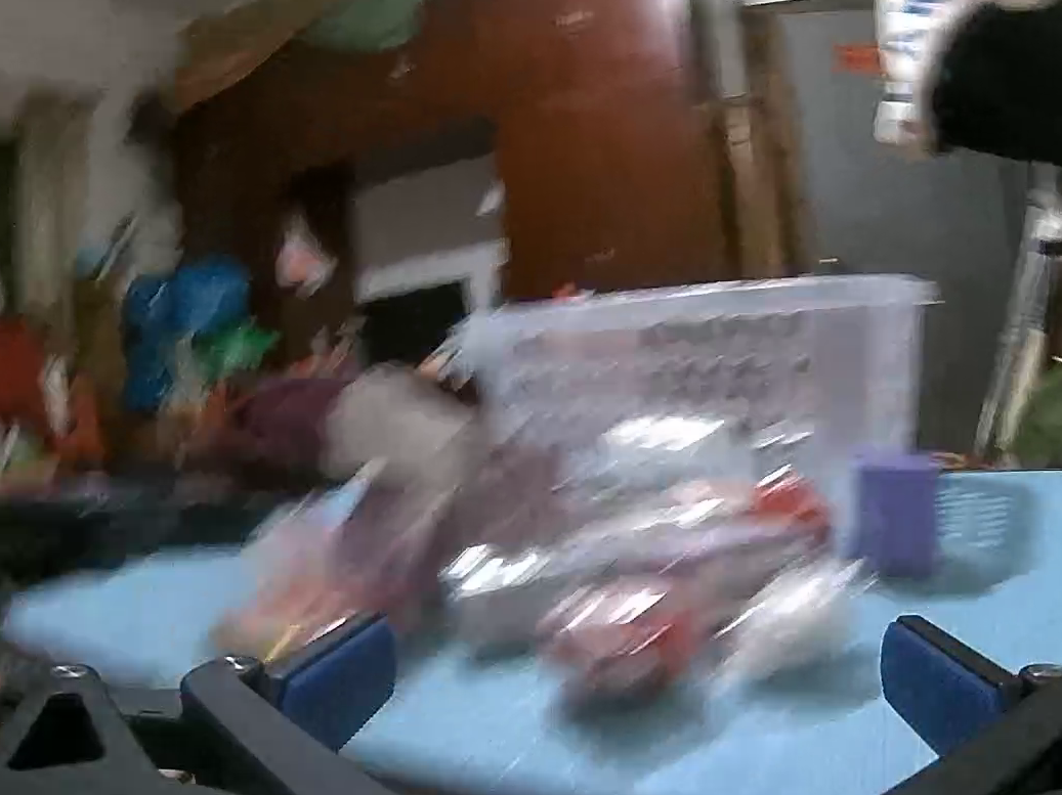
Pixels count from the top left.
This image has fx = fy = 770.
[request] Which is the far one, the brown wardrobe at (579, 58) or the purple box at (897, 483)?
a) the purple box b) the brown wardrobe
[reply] b)
